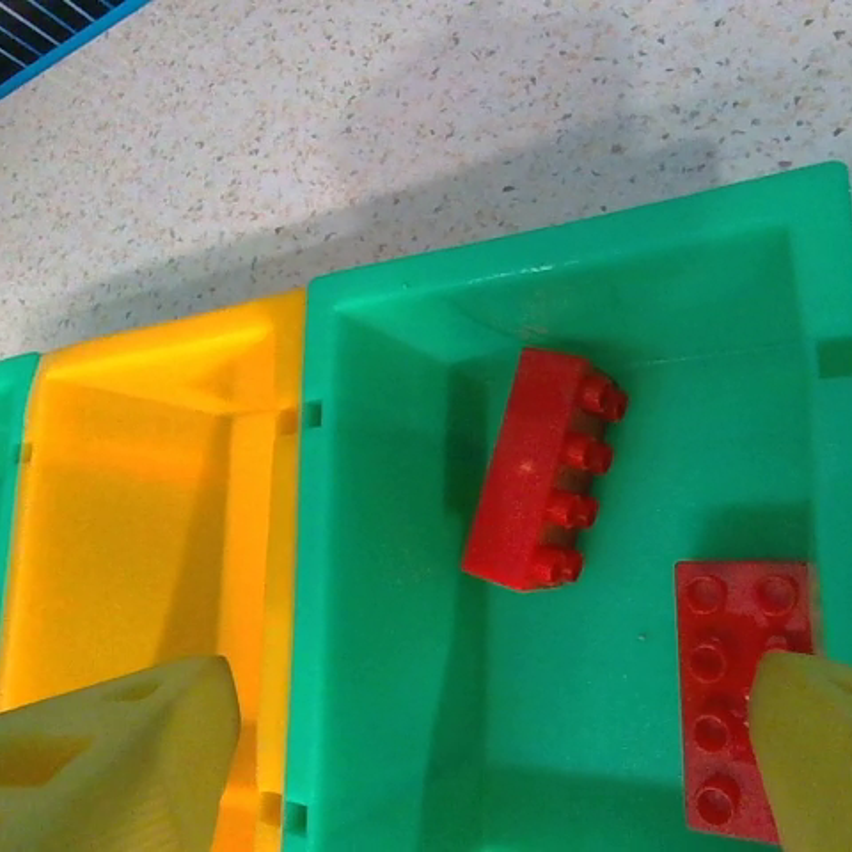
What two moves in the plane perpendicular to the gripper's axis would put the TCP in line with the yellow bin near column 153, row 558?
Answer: 12.2 cm to the left, 8.1 cm down
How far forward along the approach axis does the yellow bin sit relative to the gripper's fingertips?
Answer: Approximately 13.8 cm
